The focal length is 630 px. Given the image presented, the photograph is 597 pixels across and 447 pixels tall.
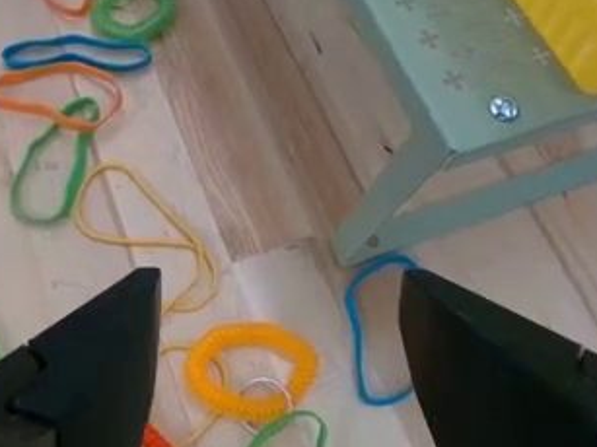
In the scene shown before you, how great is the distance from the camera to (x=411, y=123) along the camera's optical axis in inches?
7.97

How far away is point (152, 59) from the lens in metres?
0.34

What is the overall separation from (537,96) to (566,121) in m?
0.01

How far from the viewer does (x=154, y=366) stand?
0.322 ft

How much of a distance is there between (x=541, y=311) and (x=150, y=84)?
23.1cm

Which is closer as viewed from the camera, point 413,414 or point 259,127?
point 413,414

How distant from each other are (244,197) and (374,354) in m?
0.10

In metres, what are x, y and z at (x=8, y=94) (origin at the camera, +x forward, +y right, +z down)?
(0.319, -0.155, -0.069)

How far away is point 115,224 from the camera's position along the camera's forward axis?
0.30 m

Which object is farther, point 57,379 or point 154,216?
point 154,216

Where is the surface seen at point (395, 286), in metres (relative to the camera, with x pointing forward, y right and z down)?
(0.318, 0.046, 0.030)

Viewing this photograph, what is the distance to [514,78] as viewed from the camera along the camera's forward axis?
201 mm

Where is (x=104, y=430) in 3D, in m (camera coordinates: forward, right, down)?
(0.073, -0.023, 0.024)

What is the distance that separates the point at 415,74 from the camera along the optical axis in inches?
7.73

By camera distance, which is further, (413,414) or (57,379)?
(413,414)

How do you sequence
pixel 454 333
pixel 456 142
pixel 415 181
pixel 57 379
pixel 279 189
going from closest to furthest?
pixel 57 379 → pixel 454 333 → pixel 456 142 → pixel 415 181 → pixel 279 189

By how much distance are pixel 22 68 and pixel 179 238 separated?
0.13 m

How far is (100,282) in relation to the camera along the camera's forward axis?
0.959ft

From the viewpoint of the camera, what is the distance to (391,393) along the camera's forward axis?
298 millimetres

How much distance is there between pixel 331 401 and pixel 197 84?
0.18m

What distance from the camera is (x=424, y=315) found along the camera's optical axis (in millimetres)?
98

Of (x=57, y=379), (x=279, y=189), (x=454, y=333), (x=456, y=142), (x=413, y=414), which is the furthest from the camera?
(x=279, y=189)
